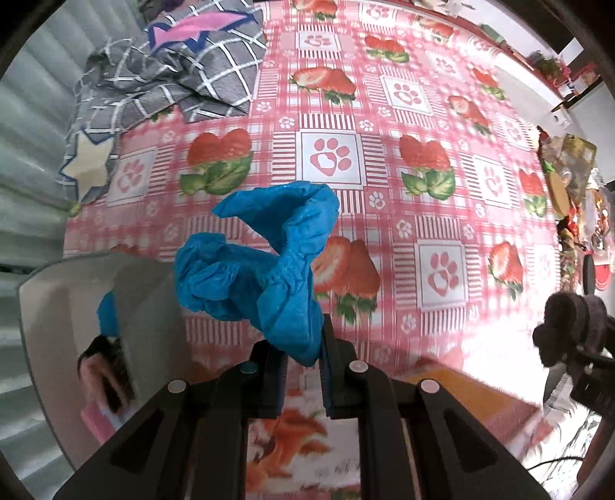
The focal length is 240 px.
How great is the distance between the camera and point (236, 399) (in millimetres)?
62

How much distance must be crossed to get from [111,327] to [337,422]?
0.213 m

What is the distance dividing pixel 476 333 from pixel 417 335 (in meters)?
0.090

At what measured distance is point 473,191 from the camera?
0.774ft

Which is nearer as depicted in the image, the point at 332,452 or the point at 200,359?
the point at 332,452

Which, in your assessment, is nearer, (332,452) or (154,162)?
(332,452)

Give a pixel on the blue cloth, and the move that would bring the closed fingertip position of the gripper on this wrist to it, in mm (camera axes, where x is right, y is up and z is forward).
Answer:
(265, 269), offset (-13, 32, -47)

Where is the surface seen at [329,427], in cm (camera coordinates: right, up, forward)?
(2.0, -12.2, 14.4)

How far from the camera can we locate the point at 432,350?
0.214 metres

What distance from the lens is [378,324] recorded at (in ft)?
0.710

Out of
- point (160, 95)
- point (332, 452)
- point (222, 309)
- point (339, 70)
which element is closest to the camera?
point (222, 309)

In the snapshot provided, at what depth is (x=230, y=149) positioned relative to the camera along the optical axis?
231 mm

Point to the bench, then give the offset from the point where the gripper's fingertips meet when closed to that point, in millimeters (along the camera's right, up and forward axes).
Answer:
(442, 215), offset (159, 87, 101)

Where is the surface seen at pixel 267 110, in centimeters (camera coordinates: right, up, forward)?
(-4.1, 18.0, 23.9)

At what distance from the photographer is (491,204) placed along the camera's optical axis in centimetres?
23.5

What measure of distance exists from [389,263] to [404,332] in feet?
0.236

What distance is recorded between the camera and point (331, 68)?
250 mm

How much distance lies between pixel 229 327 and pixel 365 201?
18.2 cm

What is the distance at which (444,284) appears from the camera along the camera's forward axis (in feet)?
0.730
